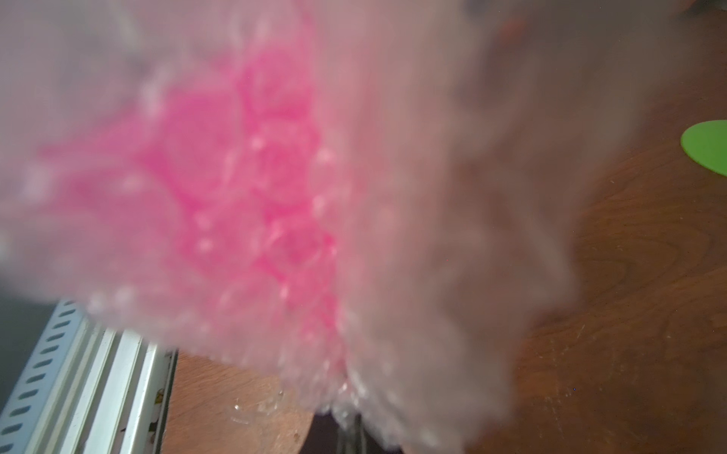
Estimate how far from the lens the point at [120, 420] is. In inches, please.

Approximately 7.5 inches.

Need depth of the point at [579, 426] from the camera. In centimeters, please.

Approximately 13.1 centimeters.

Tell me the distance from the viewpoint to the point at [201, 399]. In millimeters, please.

Approximately 181 millimeters.

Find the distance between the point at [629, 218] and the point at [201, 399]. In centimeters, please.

Approximately 32.7 centimeters.

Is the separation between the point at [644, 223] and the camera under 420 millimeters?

Yes.

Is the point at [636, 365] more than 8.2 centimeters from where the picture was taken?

Yes.

